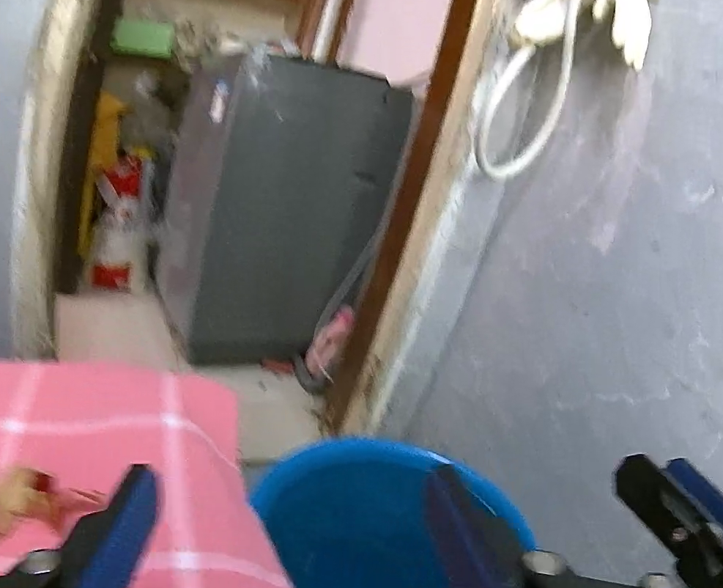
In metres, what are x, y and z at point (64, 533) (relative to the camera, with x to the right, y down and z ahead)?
(-0.139, 0.112, 0.156)

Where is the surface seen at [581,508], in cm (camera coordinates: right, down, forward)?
(38.9, 33.9, 63.3)

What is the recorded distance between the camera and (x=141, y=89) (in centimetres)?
131.4

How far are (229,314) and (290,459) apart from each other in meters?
0.819

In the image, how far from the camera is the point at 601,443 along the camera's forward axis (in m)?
0.632

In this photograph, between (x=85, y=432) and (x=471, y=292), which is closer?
(x=85, y=432)

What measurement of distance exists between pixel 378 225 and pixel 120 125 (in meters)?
0.955

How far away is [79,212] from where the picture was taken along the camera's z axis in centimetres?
125.0

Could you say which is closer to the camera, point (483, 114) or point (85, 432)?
point (85, 432)

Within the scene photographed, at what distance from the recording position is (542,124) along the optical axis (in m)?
0.791

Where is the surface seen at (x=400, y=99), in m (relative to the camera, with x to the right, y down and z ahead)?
(0.120, -0.529, 1.143)

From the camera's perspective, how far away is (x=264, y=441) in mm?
1000

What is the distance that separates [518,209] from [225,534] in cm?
81.3

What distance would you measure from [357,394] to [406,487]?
0.572m

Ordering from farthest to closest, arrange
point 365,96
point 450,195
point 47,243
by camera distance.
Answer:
point 365,96
point 450,195
point 47,243

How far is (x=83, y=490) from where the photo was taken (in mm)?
182

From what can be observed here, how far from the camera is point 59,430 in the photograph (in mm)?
217

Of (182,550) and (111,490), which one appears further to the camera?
(111,490)

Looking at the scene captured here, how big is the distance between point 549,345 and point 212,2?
5.925 ft

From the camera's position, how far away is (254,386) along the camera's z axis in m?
1.185

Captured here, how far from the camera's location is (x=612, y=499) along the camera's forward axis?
23.25 inches

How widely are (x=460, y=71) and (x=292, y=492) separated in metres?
0.793

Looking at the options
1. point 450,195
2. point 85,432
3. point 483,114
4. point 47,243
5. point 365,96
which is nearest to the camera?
point 85,432
